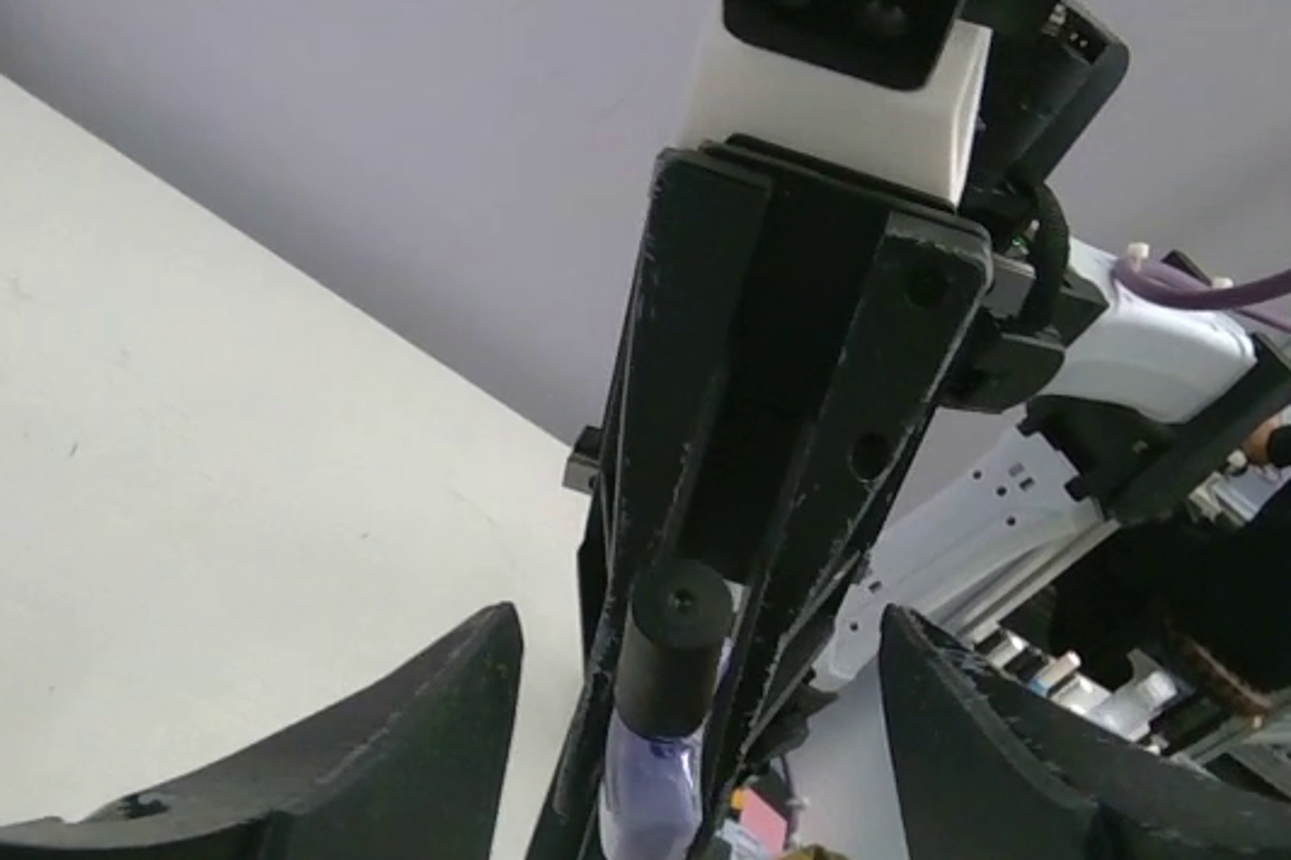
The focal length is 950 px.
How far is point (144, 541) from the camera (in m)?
0.546
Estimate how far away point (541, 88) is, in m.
0.728
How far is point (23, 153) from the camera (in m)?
0.684
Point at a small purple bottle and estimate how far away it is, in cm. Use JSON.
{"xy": [679, 609], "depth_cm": 13.4}
